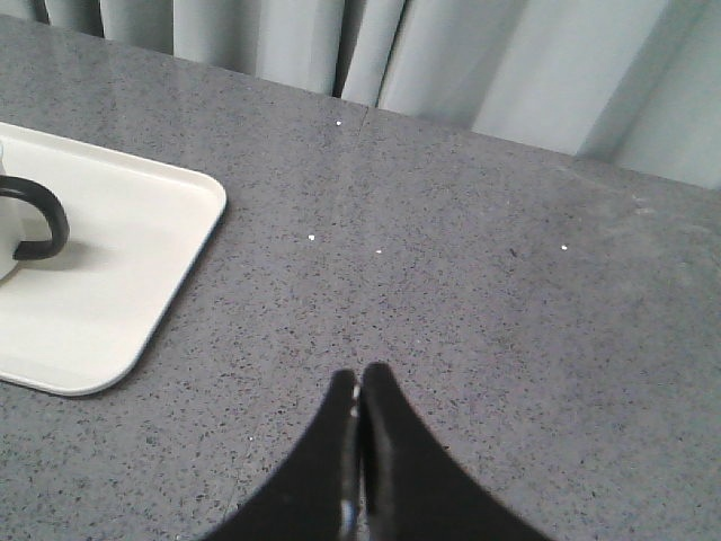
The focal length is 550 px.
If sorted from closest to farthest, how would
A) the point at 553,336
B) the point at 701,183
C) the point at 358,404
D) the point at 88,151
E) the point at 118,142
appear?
the point at 358,404 → the point at 553,336 → the point at 88,151 → the point at 118,142 → the point at 701,183

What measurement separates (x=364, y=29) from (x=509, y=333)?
0.351m

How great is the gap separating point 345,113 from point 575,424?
1.295ft

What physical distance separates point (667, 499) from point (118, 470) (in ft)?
1.092

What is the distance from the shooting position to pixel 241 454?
1.075 ft

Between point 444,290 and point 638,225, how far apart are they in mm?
242

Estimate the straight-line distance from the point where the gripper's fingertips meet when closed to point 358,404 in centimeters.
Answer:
2.3

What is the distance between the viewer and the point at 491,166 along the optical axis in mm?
589

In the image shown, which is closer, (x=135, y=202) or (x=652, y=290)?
(x=135, y=202)

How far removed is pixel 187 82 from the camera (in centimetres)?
60.1

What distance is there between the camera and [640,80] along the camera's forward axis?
0.571m

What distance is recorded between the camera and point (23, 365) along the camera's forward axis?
341 millimetres

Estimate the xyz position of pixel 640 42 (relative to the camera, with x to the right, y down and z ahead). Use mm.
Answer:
(270, -205, 534)

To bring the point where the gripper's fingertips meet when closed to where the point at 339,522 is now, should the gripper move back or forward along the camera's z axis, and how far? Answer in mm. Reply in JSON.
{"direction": "back", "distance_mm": 53}

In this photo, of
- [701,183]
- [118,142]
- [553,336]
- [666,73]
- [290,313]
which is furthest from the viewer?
[701,183]

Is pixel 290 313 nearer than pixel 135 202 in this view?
Yes

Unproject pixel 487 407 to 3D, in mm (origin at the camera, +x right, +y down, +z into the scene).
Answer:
(89, 102, 380)

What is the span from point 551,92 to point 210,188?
1.245 feet

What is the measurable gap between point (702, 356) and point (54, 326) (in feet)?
1.575

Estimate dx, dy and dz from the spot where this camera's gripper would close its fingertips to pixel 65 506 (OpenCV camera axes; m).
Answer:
(-0.156, 0.099, 0.177)

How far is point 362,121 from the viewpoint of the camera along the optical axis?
0.608 metres

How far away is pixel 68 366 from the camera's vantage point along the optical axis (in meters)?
0.345

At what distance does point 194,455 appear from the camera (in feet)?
1.059

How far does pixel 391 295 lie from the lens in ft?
1.433

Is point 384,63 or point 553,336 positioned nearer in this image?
point 553,336

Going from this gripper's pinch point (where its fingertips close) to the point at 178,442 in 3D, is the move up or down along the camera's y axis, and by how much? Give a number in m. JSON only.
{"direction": "down", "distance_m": 0.076}

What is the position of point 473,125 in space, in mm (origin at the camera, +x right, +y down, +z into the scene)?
(140, -159, 669)
